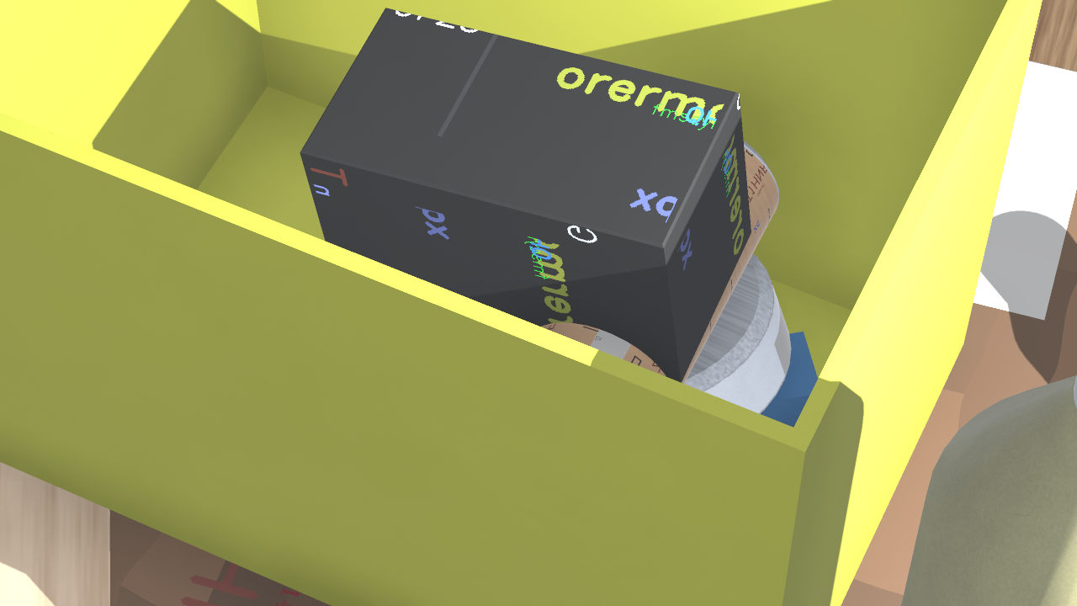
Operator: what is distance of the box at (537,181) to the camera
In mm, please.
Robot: 866mm
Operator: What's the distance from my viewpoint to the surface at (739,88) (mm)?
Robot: 963mm
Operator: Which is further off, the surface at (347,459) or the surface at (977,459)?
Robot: The surface at (347,459)
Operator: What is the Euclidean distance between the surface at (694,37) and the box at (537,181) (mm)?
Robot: 115mm
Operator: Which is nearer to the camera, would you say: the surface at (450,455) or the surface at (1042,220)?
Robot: The surface at (450,455)
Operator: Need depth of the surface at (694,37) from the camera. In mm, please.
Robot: 952mm
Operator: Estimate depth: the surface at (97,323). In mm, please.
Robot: 881mm
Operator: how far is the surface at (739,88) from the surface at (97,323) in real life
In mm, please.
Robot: 241mm
